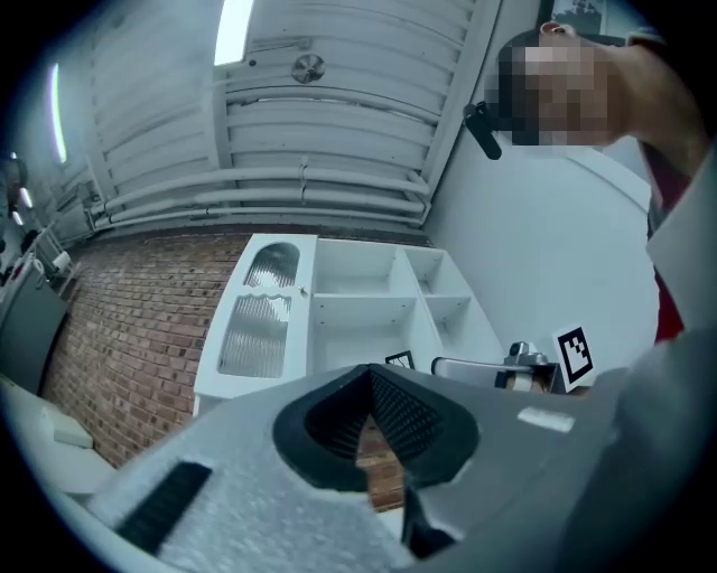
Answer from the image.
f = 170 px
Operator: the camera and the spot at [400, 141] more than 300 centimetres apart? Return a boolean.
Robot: False
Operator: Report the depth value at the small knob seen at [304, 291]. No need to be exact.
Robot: Depth: 53 centimetres.
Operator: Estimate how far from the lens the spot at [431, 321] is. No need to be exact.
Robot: Depth: 56 centimetres.
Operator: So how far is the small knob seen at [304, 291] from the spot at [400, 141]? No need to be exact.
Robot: The distance is about 153 centimetres.
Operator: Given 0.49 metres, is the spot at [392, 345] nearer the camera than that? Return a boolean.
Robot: False
